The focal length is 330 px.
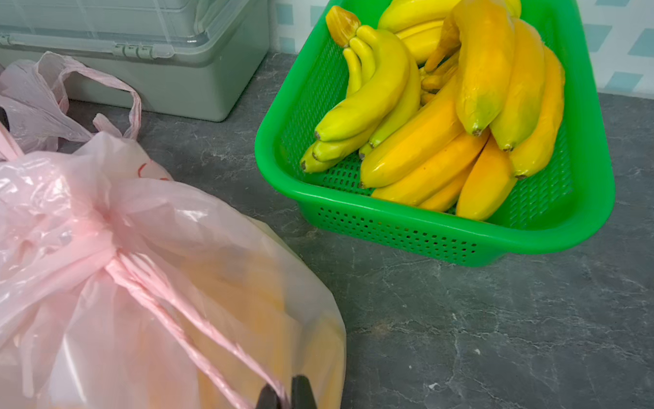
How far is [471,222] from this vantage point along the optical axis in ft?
0.822

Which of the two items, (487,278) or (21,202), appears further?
(487,278)

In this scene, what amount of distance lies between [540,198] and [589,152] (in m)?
0.044

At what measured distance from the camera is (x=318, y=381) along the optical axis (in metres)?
0.178

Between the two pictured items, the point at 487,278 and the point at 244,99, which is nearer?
the point at 487,278

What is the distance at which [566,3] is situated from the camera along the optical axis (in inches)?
16.38

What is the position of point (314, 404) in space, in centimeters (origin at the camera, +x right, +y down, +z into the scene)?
(-0.4, 4.7, 8.0)

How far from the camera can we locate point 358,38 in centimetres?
40.4

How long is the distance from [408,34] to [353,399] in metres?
0.394

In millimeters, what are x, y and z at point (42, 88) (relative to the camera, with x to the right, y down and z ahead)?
(-385, -147, 400)

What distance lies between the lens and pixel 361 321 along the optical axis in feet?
0.969

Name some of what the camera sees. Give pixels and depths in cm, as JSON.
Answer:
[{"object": "basket", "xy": [428, 244], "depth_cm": 30.5}, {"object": "dull grey-green plastic box", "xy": [176, 81], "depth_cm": 40.3}, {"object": "bag", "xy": [25, 349], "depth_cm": 9.6}, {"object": "table", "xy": [529, 374], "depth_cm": 27.5}, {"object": "bananas", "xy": [443, 112], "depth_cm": 30.2}]

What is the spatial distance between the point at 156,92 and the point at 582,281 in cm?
51.5

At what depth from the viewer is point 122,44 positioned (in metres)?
0.374

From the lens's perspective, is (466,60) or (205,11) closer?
(466,60)

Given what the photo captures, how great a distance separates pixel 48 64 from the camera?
1.339ft

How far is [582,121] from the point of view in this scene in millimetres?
304

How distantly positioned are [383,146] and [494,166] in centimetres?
9.6
